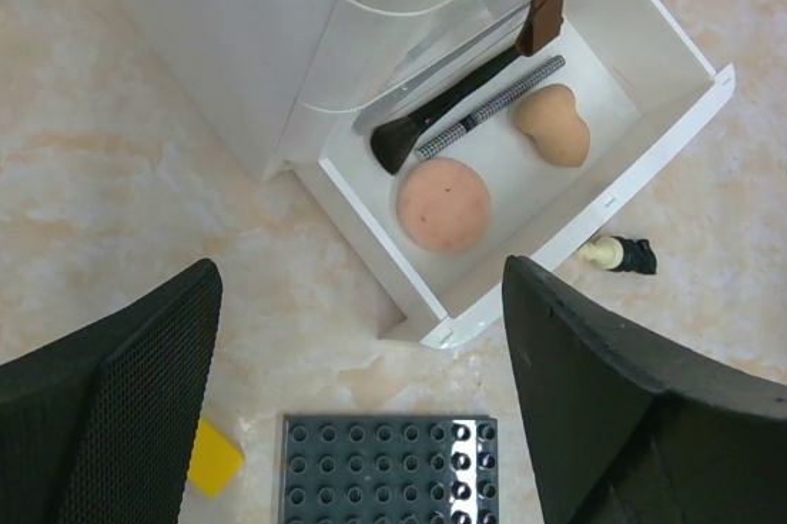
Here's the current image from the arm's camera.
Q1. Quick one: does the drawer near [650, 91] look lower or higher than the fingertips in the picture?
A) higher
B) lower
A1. A) higher

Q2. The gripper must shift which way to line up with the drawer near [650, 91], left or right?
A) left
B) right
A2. B) right

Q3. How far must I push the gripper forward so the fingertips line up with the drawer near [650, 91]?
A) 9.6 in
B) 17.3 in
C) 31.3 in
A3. A) 9.6 in

